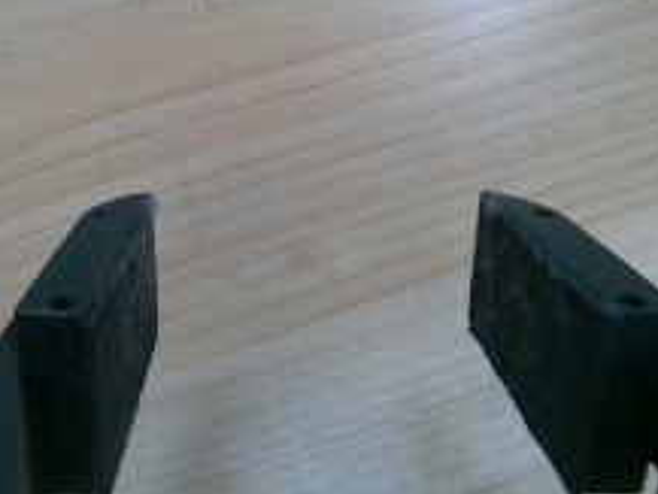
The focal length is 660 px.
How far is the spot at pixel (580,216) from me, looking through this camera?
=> The range from the camera to the spot at pixel (580,216) is 15.7 centimeters.
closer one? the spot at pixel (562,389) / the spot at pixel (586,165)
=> Comparing the spot at pixel (562,389) and the spot at pixel (586,165), the smaller distance from the camera belongs to the spot at pixel (562,389).
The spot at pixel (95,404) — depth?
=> The distance between the lens and the spot at pixel (95,404) is 7.0 centimeters.
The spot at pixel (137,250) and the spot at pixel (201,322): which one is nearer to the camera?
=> In the depth comparison of the spot at pixel (137,250) and the spot at pixel (201,322), the closer one is the spot at pixel (137,250).
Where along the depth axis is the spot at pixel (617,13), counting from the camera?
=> In camera coordinates, the spot at pixel (617,13) has a depth of 19.4 centimeters.
